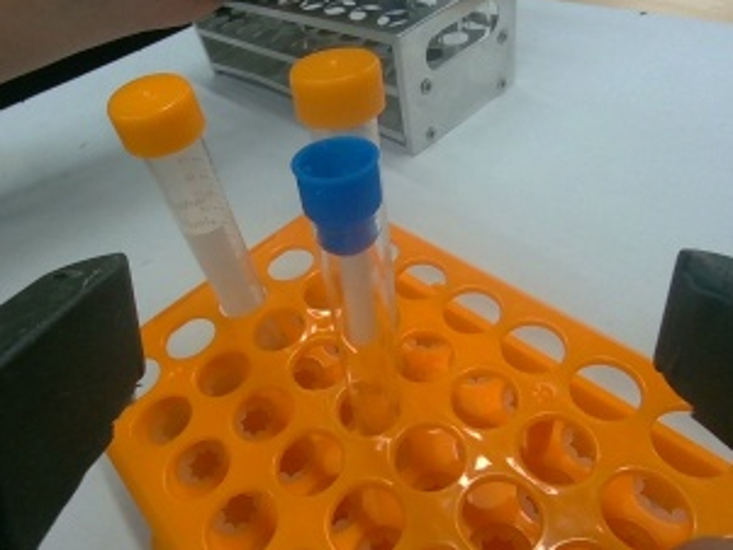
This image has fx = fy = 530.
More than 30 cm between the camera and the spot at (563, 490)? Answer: No
